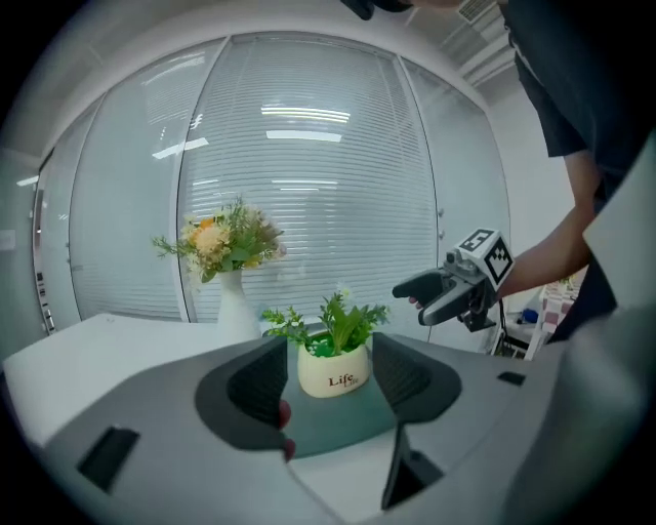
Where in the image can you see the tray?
(338,420)

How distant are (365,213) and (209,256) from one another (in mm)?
475

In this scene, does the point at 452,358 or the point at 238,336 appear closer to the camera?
the point at 452,358

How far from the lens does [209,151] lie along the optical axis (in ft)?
1.23

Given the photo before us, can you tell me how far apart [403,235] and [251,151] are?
62.4 cm

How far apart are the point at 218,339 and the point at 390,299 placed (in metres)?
0.57

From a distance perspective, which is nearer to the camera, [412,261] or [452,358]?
[452,358]

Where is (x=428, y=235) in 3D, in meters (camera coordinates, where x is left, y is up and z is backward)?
(-0.427, 0.118, -0.585)

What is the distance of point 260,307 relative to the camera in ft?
1.59

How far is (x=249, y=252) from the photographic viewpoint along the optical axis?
0.27 m

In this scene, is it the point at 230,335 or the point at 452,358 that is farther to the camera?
the point at 230,335

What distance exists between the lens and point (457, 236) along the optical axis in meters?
0.51

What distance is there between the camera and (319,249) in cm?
50.5

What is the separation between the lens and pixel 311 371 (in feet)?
0.63

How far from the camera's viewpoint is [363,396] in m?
0.19

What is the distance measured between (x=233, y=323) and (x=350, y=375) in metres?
0.24

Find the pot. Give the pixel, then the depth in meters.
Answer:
[334, 369], 0.185 meters

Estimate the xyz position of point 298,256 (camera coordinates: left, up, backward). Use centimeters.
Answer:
(9.8, 2.0, -49.4)

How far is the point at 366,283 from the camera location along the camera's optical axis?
54.9cm
